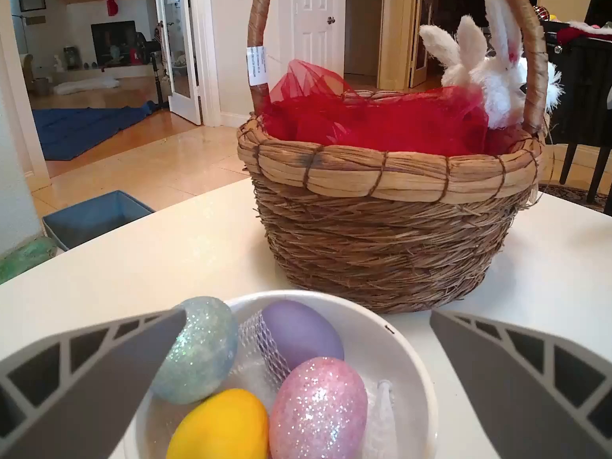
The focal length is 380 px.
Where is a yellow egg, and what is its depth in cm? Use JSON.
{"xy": [215, 451], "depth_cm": 14.3}
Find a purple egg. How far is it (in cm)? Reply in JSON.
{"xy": [302, 338], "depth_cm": 19.7}
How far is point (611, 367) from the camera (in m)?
0.07
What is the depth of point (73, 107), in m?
4.19
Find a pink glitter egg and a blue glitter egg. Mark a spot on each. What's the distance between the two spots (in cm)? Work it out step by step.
Pink glitter egg: pixel (318, 418), depth ≈ 15.3 cm
Blue glitter egg: pixel (199, 357), depth ≈ 16.0 cm
Difference across the image ≈ 5.6 cm
Depth difference = 16.0 − 15.3 = 0.7 cm
Distance = √(difference across the image² + depth difference²) = √(5.6² + 0.7²) = 5.6 cm
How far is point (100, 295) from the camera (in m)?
0.30
